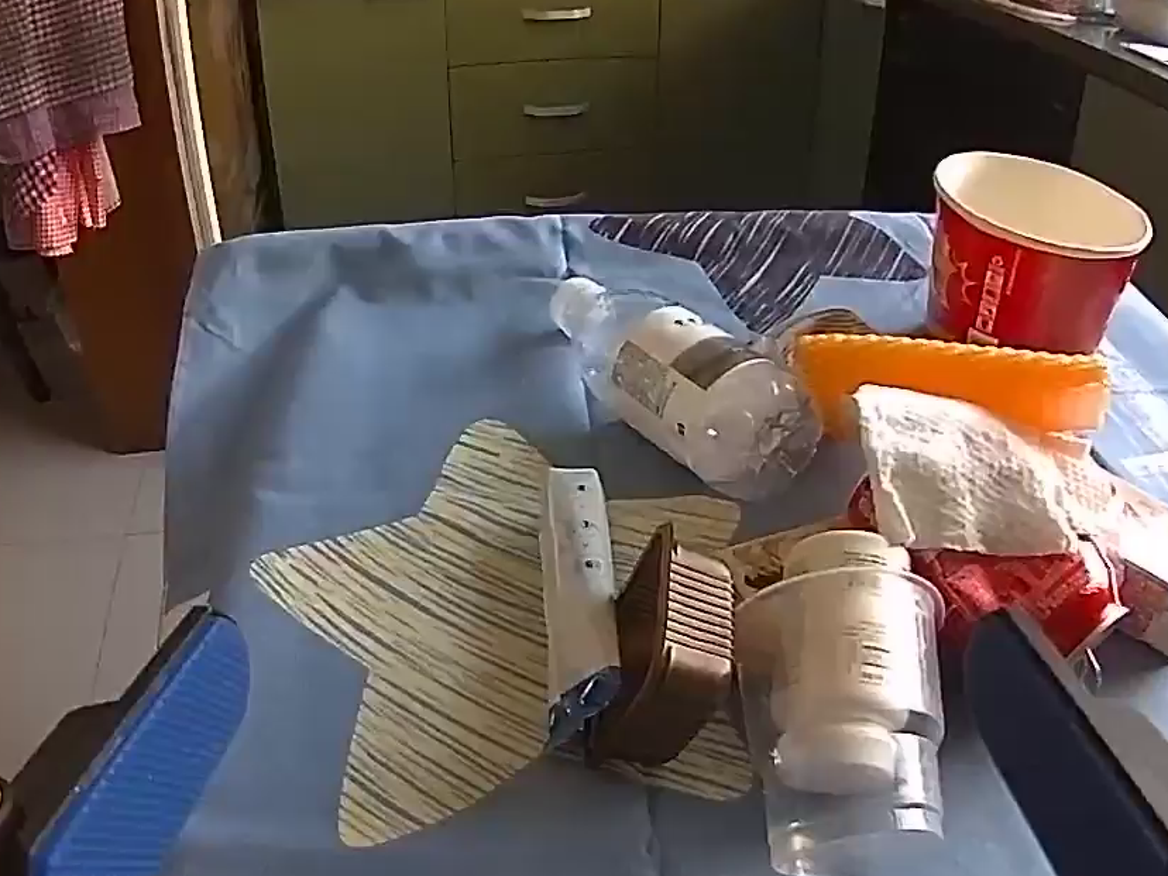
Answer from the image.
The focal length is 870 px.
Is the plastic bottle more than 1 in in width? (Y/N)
Y

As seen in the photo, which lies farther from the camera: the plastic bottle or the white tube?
The plastic bottle

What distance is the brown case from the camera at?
About 9.6 in

